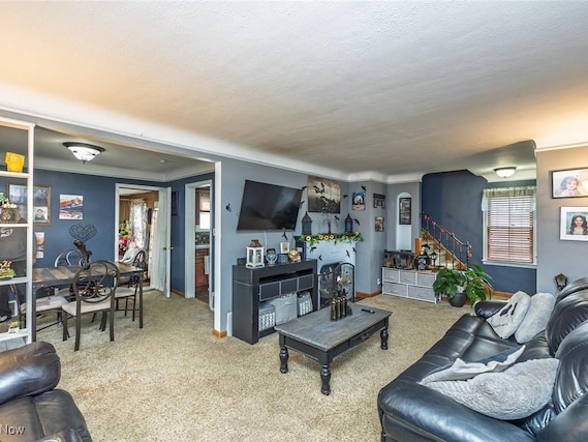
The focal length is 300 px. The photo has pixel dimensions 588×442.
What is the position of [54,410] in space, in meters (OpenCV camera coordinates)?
(-1.15, 0.91, 1.46)

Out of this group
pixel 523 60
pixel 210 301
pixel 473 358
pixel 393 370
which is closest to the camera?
pixel 523 60

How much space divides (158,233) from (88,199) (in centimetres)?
125

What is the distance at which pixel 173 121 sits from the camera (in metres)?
2.92

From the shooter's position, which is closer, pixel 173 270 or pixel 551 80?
pixel 551 80

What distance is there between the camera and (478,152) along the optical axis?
393 cm

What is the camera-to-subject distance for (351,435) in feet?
6.37

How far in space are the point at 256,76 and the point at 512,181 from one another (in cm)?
573

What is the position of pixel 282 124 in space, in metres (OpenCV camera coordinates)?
(-0.11, -0.94, 2.96)

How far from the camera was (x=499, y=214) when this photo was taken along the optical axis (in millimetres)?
5771

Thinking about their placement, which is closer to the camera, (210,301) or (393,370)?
(393,370)

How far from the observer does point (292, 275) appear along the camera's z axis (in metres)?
4.10

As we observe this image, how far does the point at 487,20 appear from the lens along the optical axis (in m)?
1.43

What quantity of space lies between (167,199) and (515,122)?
17.4ft

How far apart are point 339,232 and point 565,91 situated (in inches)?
152

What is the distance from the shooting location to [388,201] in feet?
19.9

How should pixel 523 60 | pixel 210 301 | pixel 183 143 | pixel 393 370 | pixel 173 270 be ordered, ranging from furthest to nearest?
pixel 173 270, pixel 210 301, pixel 183 143, pixel 393 370, pixel 523 60

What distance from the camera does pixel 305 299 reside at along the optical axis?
426 cm

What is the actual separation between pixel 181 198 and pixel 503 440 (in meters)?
5.28

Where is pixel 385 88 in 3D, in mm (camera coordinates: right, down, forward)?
(666, -956, 2168)

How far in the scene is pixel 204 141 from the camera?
3.45 metres

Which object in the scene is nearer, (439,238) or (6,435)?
(6,435)

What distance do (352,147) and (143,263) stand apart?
370 cm
